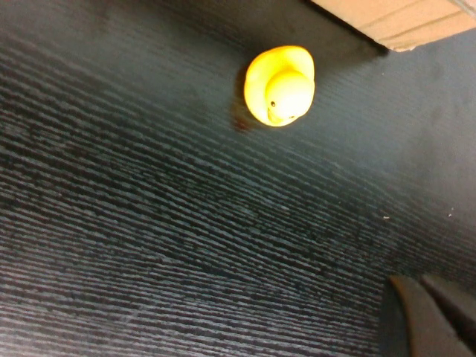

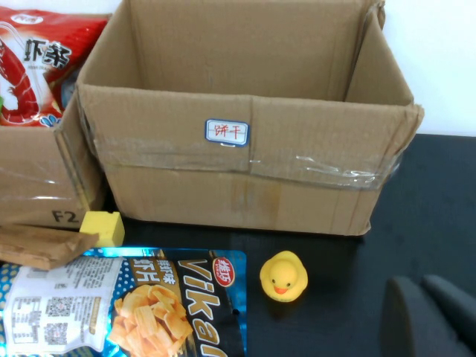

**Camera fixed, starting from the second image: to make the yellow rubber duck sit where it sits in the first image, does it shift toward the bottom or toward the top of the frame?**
toward the top

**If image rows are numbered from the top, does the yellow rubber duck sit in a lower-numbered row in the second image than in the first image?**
no

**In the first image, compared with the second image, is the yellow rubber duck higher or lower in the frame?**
higher

